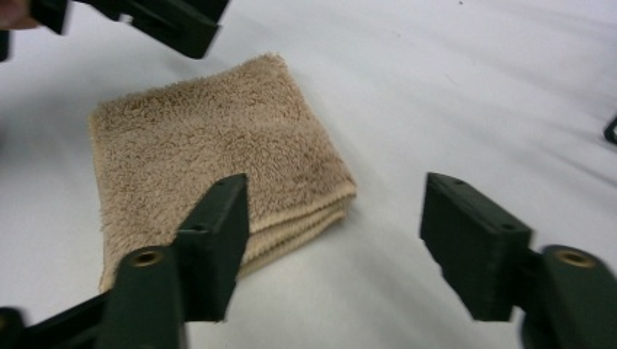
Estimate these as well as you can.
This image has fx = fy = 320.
- Could you work out the distance between the towel at (211, 146) and pixel (575, 95)? I need it in m. Number only.
= 0.215
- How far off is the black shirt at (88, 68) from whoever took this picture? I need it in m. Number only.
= Black shirt not found.
